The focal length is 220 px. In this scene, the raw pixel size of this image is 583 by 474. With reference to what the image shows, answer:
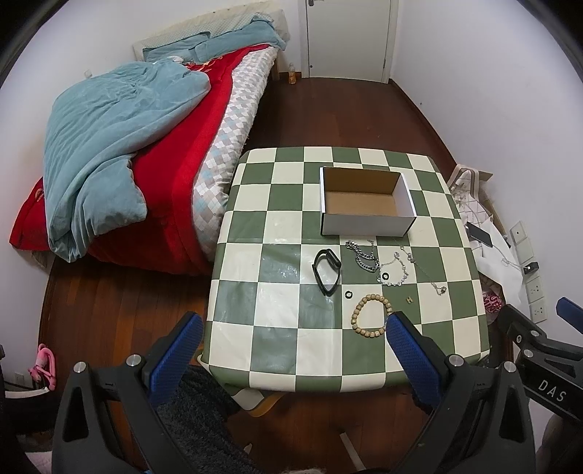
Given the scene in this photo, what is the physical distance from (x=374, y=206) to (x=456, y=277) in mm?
244

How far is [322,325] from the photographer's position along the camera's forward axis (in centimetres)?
36.2

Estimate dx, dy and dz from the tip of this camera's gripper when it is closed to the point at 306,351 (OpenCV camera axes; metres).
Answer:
(0.021, 0.138, 0.212)

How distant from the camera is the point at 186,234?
52.3 centimetres

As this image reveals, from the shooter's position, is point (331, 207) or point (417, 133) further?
point (417, 133)

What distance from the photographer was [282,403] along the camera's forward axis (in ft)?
2.130

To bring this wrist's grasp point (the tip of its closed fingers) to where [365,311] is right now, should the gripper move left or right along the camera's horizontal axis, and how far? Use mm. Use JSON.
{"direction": "right", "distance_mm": 126}

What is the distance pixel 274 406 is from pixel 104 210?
2.618 ft

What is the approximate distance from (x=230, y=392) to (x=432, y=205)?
606 mm

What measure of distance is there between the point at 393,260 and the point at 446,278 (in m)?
0.129

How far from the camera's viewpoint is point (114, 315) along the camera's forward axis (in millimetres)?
802

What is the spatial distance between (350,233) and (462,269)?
275mm

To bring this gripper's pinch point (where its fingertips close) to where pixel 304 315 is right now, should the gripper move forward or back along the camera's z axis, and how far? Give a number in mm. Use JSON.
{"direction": "forward", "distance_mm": 242}

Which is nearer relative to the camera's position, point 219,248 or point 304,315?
point 304,315

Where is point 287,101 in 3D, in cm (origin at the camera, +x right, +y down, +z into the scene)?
(-5.1, -120.8, 157.3)

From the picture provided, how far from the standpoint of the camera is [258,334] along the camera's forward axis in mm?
359

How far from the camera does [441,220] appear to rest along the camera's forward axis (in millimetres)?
448

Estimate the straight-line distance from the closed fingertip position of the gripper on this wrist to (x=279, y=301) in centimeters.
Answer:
26.4

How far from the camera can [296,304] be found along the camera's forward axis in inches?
15.03

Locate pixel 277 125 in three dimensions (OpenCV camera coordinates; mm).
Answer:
(-113, -837, 1382)

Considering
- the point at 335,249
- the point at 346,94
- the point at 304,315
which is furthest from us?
the point at 346,94

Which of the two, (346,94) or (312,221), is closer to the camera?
(312,221)

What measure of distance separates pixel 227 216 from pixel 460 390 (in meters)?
0.493

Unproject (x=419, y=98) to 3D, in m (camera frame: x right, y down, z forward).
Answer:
(1.046, -1.229, 1.325)

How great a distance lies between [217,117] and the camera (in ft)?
2.104

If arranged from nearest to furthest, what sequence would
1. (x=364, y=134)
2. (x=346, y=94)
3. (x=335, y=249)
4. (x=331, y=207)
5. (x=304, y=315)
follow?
1. (x=304, y=315)
2. (x=335, y=249)
3. (x=331, y=207)
4. (x=364, y=134)
5. (x=346, y=94)

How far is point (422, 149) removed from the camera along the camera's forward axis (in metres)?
1.243
